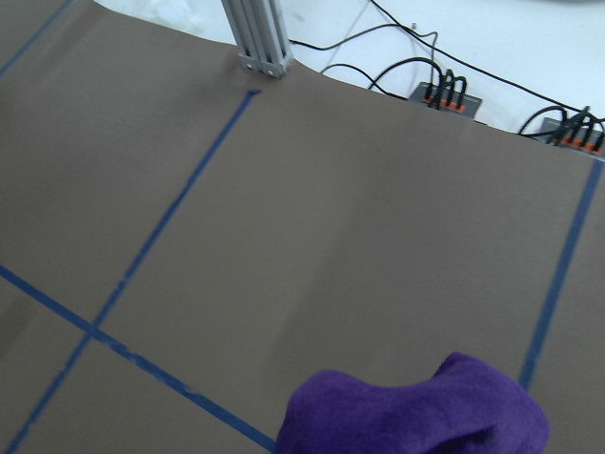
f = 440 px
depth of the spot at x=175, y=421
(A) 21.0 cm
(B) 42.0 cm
B
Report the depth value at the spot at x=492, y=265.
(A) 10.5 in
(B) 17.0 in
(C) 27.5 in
B
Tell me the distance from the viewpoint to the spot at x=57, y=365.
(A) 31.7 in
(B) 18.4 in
B
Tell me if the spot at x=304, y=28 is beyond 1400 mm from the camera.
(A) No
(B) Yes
A
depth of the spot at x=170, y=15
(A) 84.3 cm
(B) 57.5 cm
A
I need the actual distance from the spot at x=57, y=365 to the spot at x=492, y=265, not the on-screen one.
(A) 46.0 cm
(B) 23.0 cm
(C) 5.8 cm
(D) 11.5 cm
A
